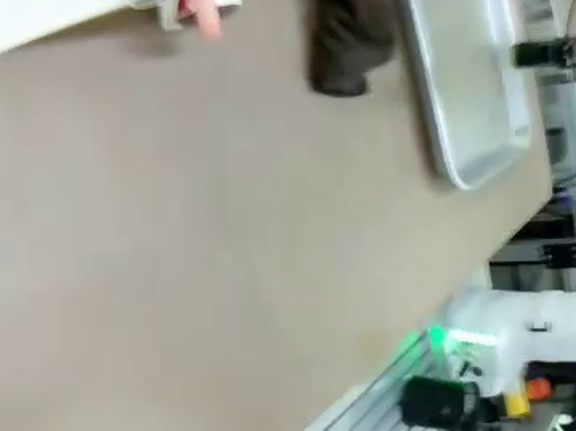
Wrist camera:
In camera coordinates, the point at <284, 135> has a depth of 423 millimetres.
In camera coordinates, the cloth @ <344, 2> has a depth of 431 millimetres.
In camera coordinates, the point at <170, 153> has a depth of 349 millimetres.
